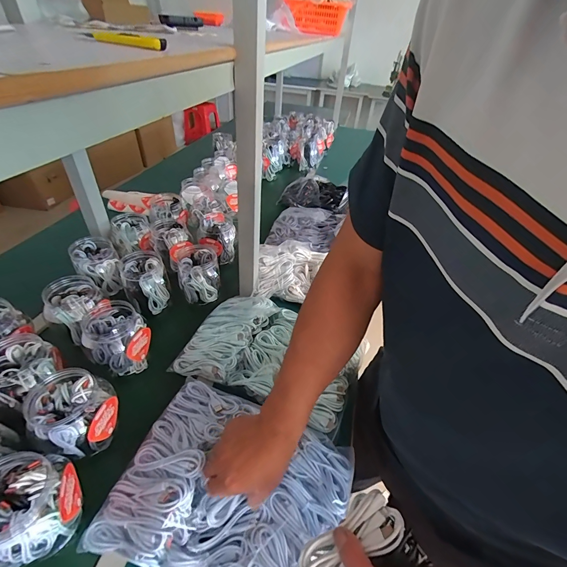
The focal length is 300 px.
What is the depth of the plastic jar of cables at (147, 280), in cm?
75.3
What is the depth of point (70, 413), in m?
0.446
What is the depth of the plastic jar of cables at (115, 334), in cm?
62.1
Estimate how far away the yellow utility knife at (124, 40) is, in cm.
38.2
